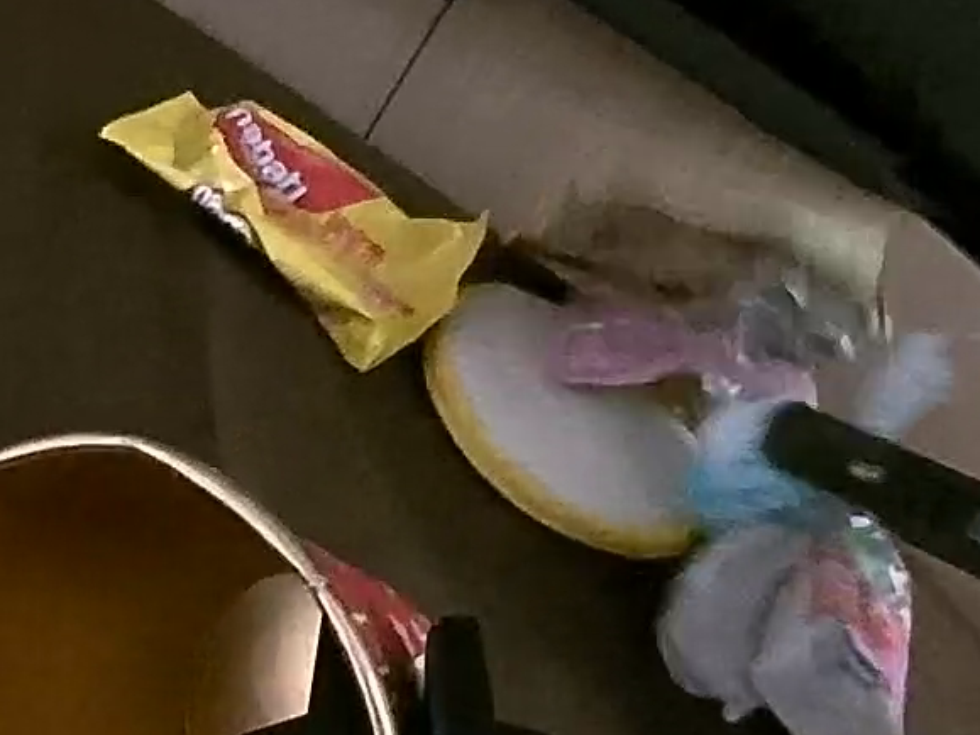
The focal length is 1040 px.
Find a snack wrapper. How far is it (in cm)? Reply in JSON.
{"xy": [371, 268], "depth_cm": 30.7}
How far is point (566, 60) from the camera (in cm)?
37.7
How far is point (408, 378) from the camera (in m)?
0.297
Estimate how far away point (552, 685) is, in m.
0.238
